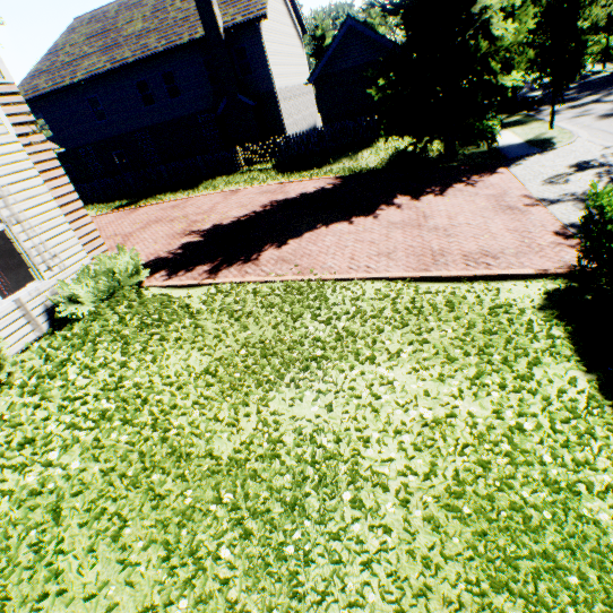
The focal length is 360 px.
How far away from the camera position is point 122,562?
11.7ft

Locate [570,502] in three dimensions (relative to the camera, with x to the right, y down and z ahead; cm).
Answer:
(265, 197, 356)

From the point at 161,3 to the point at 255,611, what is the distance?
103 ft

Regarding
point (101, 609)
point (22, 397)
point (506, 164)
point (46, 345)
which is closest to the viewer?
point (101, 609)

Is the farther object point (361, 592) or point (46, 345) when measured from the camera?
point (46, 345)

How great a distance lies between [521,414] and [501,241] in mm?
5660

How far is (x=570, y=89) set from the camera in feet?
87.1

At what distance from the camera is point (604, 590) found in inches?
116

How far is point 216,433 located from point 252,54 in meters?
23.0

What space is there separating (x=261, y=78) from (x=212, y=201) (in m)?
10.2

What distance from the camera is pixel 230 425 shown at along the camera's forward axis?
4937 mm

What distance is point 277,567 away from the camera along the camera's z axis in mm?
3360

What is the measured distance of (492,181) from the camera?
13017mm

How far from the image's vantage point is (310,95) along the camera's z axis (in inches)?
1153

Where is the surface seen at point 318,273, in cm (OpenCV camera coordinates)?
(29, -79, 864)

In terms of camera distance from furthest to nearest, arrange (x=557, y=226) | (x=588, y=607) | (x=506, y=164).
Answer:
(x=506, y=164) → (x=557, y=226) → (x=588, y=607)

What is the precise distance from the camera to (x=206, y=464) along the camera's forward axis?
449cm

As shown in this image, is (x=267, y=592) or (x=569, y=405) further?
(x=569, y=405)

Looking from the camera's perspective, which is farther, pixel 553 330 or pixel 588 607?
pixel 553 330

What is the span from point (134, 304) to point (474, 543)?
6.95 meters

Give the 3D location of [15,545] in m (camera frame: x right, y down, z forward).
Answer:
(-2.95, 2.43, 3.74)

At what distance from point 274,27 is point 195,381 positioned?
2482 centimetres

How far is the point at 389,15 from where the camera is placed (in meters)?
14.3
